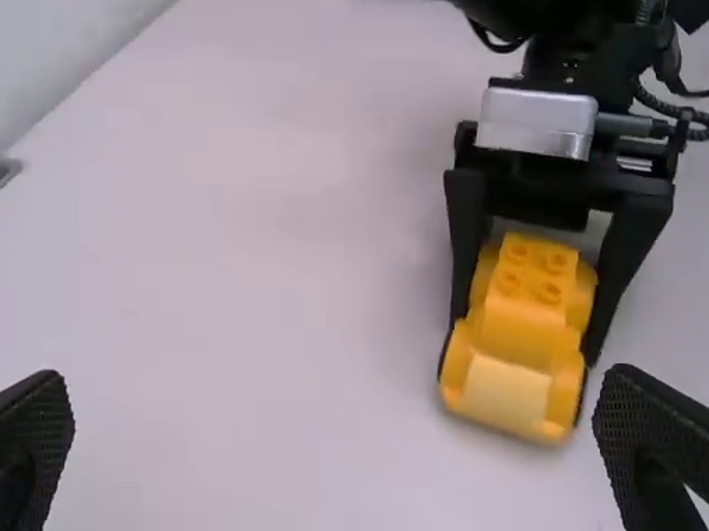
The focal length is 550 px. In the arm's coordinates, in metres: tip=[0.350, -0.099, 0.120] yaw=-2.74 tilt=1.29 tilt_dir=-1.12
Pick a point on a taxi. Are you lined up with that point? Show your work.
Taxi: pixel (519, 343)
Spot straight below the gripper: below the image
Error right in the image ≈ 0.060 m
Error up in the image ≈ 0.083 m
Image right, in the arm's axes = (cos(yaw), sin(yaw)) = (cos(-2.74), sin(-2.74)) = (-0.920, -0.391)
Image up, in the arm's axes = (-sin(yaw), cos(yaw)) = (0.391, -0.920)
Move = error right · image right + error up · image up = 0.060 · (-0.920, -0.391) + 0.083 · (0.391, -0.920) = (-0.023, -0.100) m
New position = tip + move = (0.350, -0.099) + (-0.023, -0.100) = (0.327, -0.199) m
Distance to move = √((-0.023)² + (-0.100)²) = 0.103 m
Lined up (within 0.02 m)? 0.103 ≥ 0.02, so no
